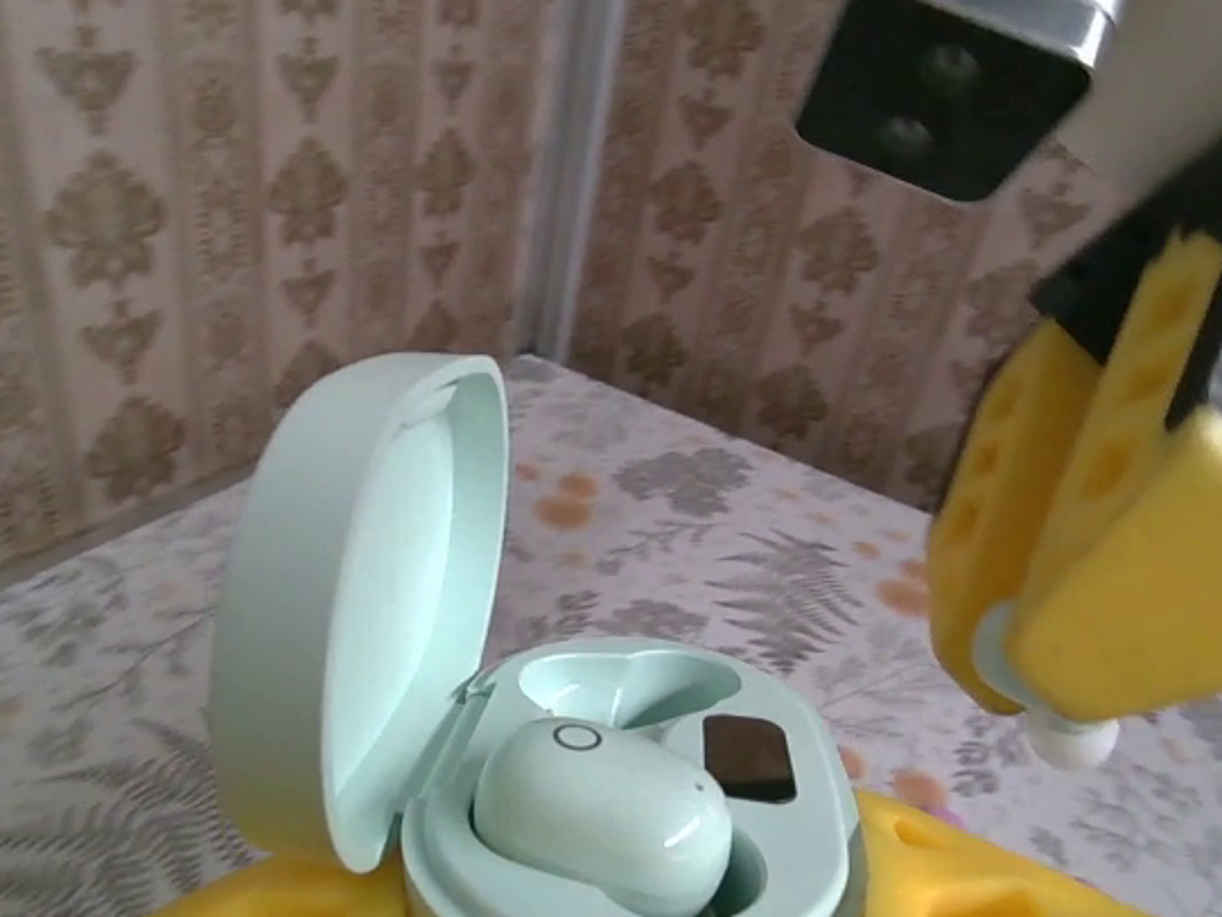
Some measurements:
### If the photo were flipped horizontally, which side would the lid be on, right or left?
right

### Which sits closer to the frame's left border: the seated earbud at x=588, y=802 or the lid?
the lid

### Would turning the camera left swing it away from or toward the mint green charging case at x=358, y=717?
toward

